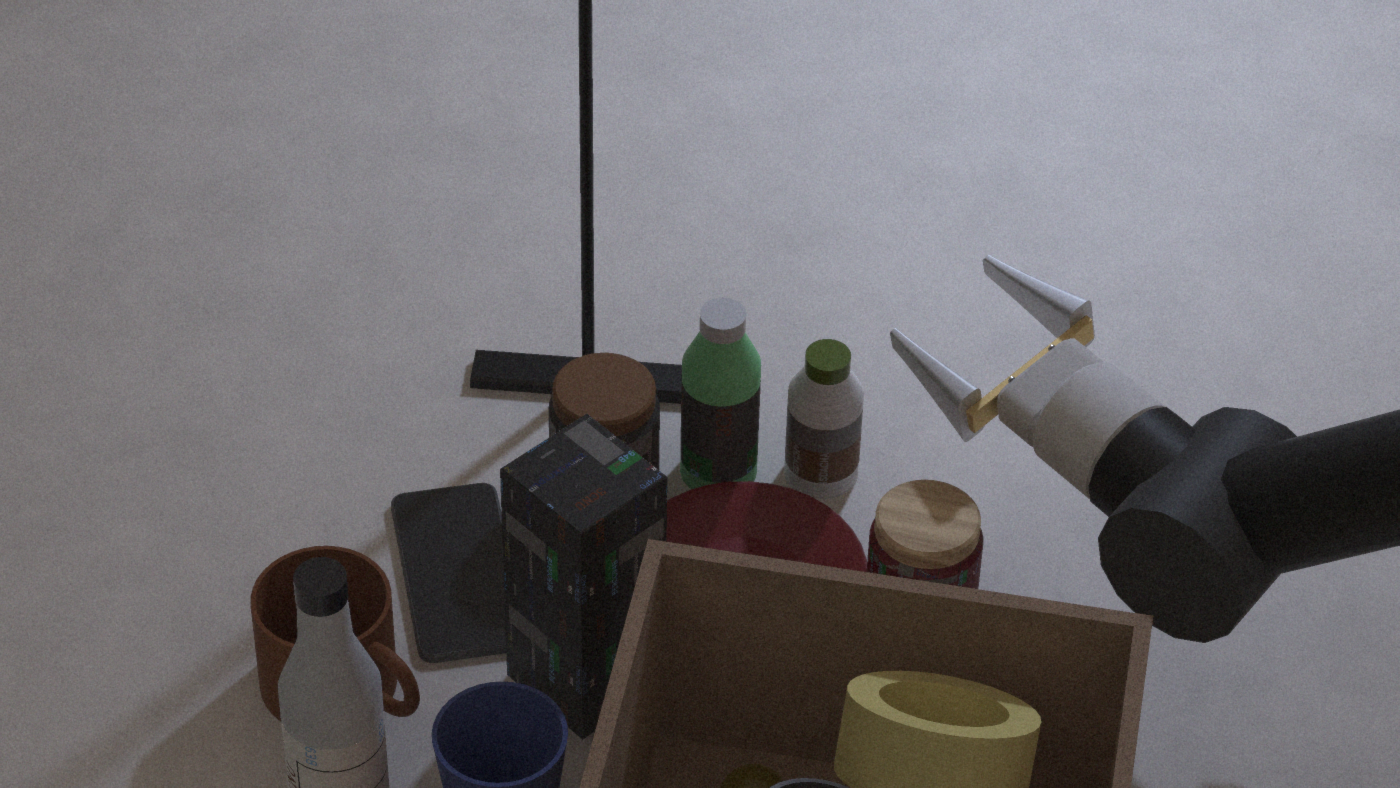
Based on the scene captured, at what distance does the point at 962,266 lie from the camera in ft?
8.108

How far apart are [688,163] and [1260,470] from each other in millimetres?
661

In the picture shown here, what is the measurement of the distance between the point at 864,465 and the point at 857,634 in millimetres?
291

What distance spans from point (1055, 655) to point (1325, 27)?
0.820 m

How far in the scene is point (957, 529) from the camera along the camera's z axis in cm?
212.6

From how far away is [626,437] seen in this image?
7.280 ft

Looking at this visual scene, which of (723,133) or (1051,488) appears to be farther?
(723,133)

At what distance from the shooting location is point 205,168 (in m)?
2.533

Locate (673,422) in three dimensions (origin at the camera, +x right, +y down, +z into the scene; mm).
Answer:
(-18, 19, 2355)

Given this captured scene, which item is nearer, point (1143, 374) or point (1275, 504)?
point (1275, 504)

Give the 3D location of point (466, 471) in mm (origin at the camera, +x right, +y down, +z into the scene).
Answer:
(-157, 52, 2319)

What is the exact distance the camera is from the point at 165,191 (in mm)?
2514

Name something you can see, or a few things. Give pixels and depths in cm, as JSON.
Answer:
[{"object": "phone", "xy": [453, 570], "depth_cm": 224.4}]

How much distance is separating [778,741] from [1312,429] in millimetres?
472

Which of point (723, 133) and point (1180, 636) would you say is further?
point (723, 133)

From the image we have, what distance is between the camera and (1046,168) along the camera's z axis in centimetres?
254.9

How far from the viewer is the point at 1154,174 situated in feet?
8.352

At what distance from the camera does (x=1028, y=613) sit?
2014 mm
